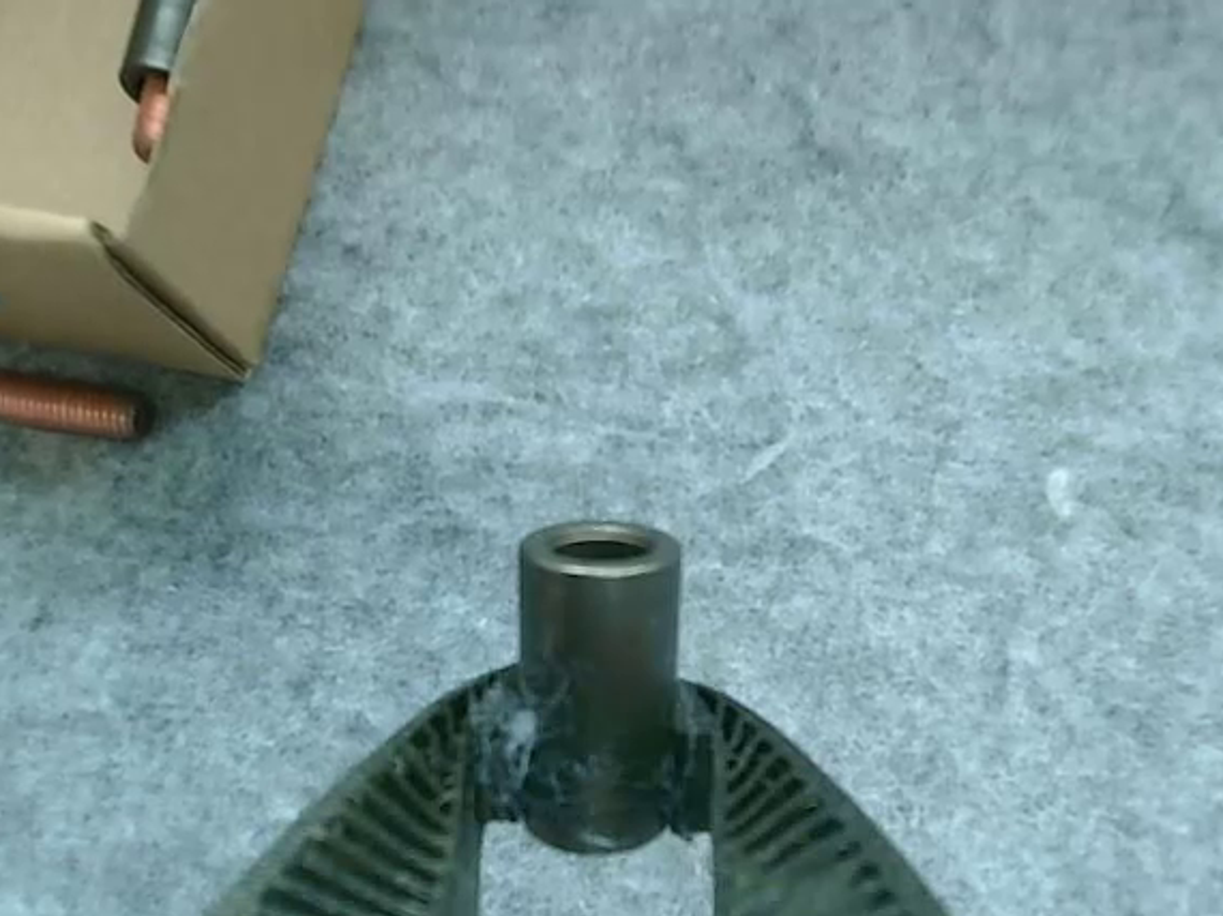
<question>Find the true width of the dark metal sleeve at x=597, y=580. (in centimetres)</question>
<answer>1.8 centimeters.</answer>
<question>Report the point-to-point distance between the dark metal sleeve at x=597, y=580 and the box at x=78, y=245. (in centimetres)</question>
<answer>9.6 centimeters.</answer>
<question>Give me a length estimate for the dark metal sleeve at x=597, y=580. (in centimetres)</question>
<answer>3.7 centimeters.</answer>
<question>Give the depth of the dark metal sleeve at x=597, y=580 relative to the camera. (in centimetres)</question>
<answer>10.0 centimeters.</answer>
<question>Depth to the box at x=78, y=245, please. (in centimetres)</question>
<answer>13.8 centimeters.</answer>
